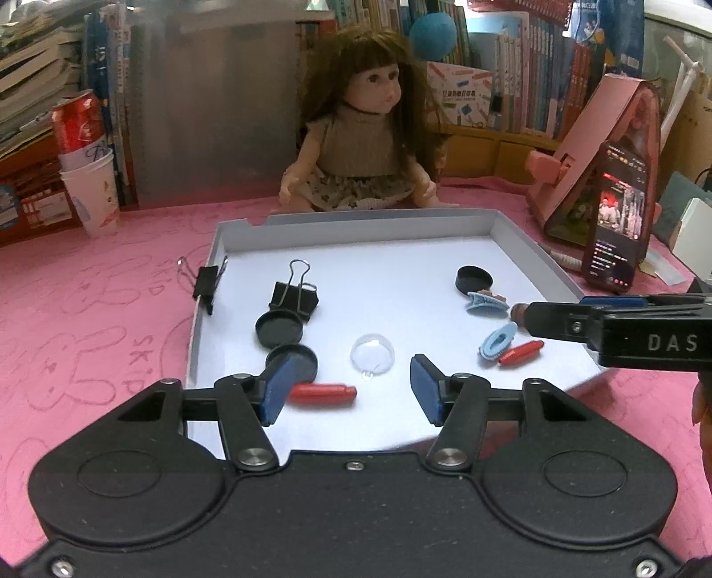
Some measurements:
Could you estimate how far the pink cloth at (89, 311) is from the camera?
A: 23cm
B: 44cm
A

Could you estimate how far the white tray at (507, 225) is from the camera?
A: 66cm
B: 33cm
B

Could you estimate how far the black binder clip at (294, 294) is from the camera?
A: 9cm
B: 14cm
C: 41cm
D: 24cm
D

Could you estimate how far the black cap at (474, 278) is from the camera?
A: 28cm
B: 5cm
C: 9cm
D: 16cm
A

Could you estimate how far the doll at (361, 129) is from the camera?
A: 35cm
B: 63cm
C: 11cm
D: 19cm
A

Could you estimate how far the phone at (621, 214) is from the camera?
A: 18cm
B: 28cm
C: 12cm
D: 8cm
B

